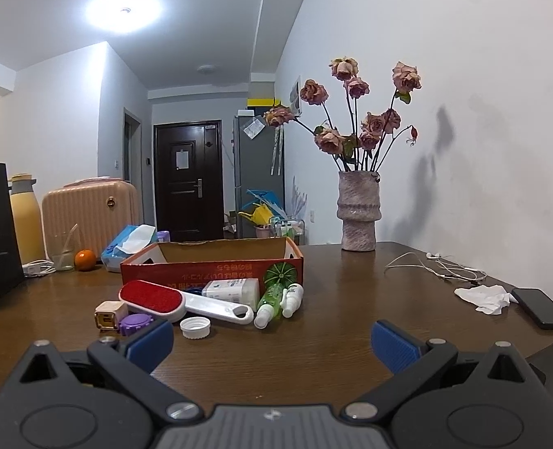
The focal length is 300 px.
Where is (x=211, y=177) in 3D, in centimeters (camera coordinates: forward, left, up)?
(502.1, 108.3, 79.4)

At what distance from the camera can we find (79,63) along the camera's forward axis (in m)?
2.490

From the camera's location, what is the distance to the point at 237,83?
4573 mm

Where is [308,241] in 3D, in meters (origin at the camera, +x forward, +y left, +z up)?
(2.420, -0.257, -0.136)

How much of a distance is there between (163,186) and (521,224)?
506.6 centimetres

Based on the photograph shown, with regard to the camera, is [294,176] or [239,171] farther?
[239,171]

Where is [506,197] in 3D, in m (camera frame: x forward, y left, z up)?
(0.523, -0.500, 0.071)

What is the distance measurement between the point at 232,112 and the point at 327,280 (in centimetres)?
483.7

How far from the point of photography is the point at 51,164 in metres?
2.541

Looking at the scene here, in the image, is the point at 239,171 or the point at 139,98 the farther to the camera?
the point at 139,98

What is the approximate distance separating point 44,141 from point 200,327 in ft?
11.101

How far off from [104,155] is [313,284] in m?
3.093

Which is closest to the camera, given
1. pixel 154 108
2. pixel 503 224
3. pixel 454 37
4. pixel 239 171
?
pixel 503 224

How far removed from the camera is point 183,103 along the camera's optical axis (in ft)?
15.624

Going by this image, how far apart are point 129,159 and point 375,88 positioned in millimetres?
3823

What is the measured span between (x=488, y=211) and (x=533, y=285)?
21.2cm

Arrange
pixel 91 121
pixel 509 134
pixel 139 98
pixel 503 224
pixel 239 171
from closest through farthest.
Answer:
1. pixel 509 134
2. pixel 503 224
3. pixel 91 121
4. pixel 239 171
5. pixel 139 98

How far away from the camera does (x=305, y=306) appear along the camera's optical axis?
0.475 m

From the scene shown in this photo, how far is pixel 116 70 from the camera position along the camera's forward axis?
2.969m

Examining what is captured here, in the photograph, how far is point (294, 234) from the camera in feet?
7.827

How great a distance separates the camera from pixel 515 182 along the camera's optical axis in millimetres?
491

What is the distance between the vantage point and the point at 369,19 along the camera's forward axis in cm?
105.5

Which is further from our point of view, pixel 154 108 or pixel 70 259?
pixel 154 108
